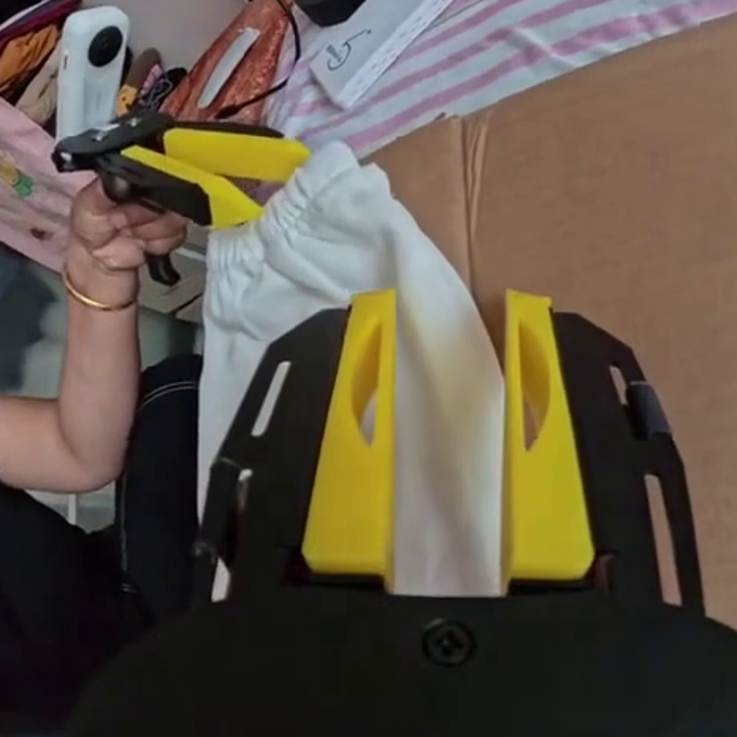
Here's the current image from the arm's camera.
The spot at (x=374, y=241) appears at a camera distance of 24 centimetres.
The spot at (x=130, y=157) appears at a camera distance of 26 centimetres.
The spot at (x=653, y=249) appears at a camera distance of 16 centimetres.
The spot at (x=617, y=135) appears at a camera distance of 18 centimetres.
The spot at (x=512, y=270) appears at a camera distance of 21 centimetres.
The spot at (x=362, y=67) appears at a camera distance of 35 centimetres.
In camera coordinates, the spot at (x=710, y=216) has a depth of 15 centimetres.
